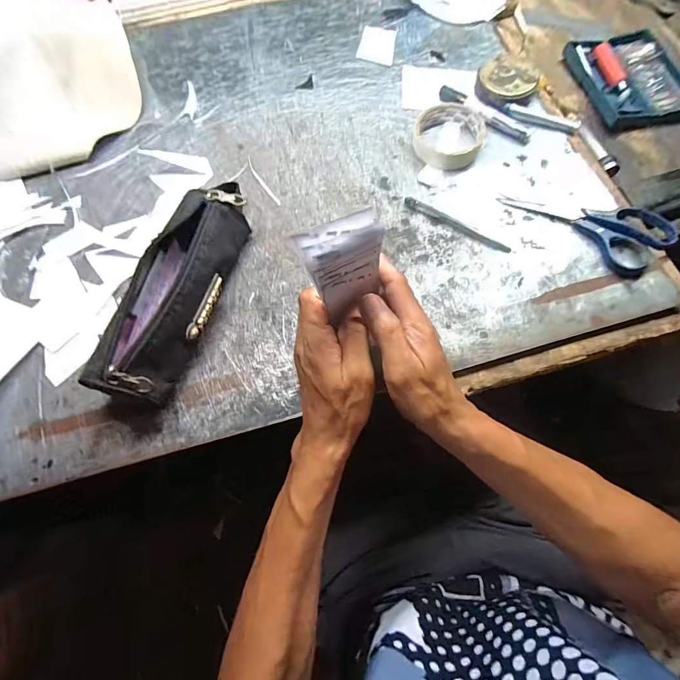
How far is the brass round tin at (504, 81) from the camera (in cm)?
49.2
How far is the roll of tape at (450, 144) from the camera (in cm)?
46.8
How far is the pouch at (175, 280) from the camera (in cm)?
37.8
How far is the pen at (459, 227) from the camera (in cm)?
43.4
